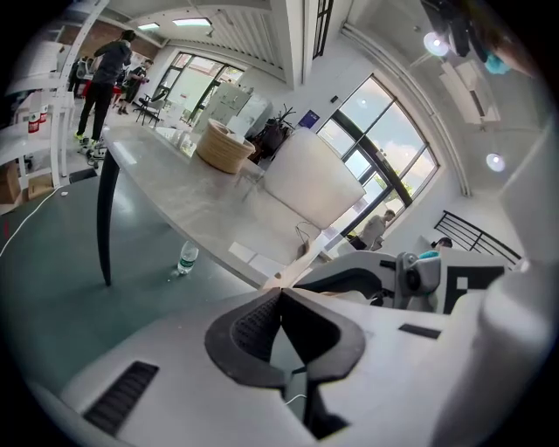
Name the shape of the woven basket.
Round
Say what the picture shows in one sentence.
The picture shows a wide-angle view past a black gripper into a workspace with a table, large windows and several people.
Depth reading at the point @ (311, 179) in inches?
About 16.7 inches.
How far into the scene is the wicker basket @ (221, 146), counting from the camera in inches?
About 10.8 inches.
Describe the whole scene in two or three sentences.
A tilted fisheye view shows a bright indoor workspace with white walls, tall dark-framed windows and a greenish-grey floor. A table holds a woven basket and a large pale object, and a bottle stands on the floor nearby. A few people are in the background, and dark gripper fingers are in the foreground.
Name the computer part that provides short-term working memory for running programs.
RAM
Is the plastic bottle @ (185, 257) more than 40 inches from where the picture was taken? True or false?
False.
